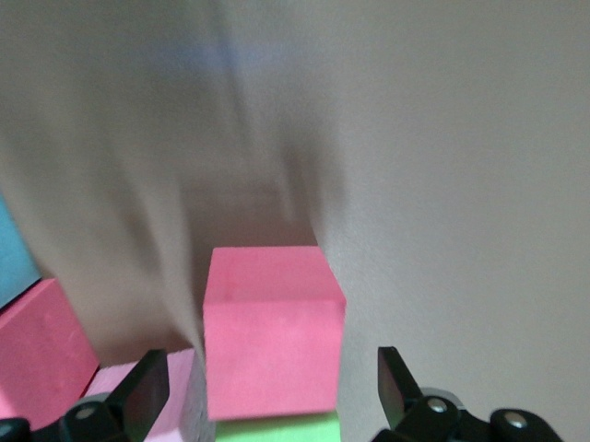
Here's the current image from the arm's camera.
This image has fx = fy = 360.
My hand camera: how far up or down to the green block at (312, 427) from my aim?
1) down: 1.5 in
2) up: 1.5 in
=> 1
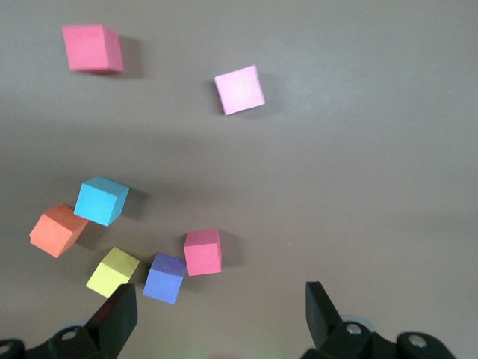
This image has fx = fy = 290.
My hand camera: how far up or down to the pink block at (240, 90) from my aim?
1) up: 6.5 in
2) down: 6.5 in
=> 1
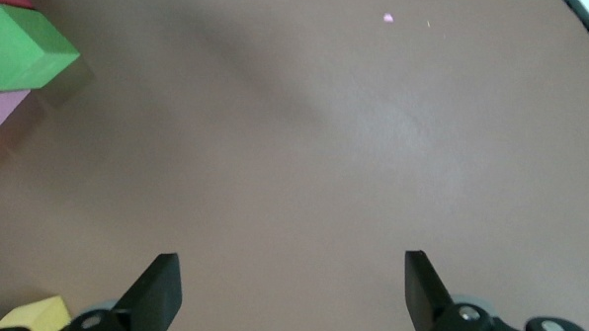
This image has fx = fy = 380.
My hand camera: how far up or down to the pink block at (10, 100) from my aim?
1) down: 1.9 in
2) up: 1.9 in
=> 2
